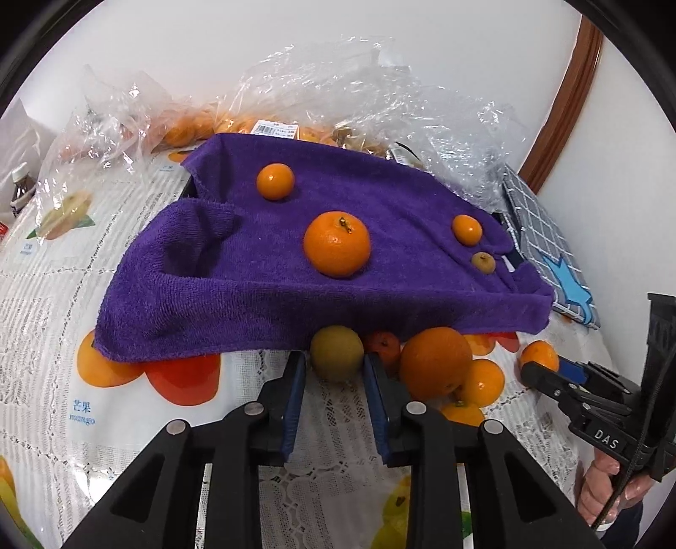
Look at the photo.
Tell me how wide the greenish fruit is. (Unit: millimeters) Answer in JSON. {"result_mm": 25}
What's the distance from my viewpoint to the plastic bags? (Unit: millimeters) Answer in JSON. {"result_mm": 296}
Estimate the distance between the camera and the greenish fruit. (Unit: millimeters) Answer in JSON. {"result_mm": 113}
